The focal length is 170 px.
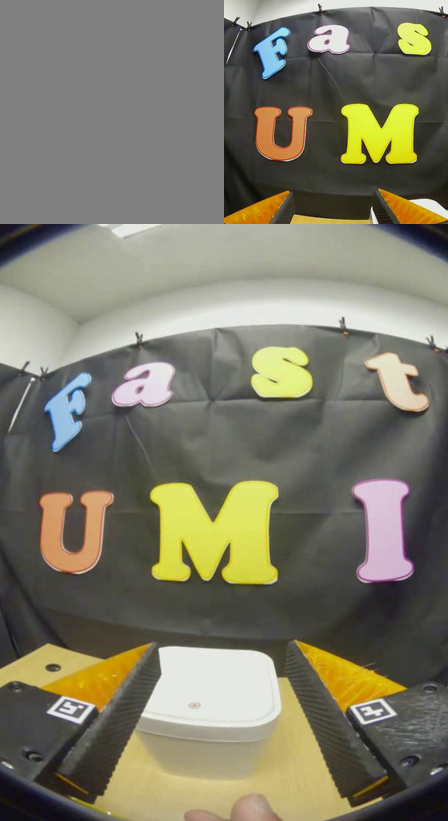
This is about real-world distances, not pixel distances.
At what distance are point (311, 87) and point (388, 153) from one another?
0.53m

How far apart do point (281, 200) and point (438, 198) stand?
852 millimetres

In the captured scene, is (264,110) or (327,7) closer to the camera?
(264,110)

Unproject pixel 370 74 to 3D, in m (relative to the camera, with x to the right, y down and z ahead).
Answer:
(0.172, -0.217, 0.813)

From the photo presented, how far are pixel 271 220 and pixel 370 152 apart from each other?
683 millimetres

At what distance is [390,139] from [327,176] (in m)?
0.35

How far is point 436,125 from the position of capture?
0.69 m

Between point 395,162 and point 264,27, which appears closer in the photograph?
point 395,162

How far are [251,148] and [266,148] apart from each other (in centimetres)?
9.4

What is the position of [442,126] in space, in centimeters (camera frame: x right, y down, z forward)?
(51.9, 7.1, 68.8)

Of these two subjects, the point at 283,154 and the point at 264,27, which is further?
the point at 264,27

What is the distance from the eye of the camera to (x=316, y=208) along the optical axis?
0.69 meters

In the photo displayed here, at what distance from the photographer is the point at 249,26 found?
990mm

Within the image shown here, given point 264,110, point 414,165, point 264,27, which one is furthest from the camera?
point 264,27

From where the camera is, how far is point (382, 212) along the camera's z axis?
0.10 metres

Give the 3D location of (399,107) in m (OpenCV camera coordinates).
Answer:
(0.303, -0.027, 0.748)

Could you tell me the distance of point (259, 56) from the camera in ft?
2.99

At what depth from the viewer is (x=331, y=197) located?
0.69 metres

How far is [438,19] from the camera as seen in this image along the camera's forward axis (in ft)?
2.77

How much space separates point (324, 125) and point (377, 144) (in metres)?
0.27

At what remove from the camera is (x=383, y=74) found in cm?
80.3

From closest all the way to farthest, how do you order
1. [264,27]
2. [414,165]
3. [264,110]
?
[414,165], [264,110], [264,27]

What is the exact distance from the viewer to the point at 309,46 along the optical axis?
2.914 feet
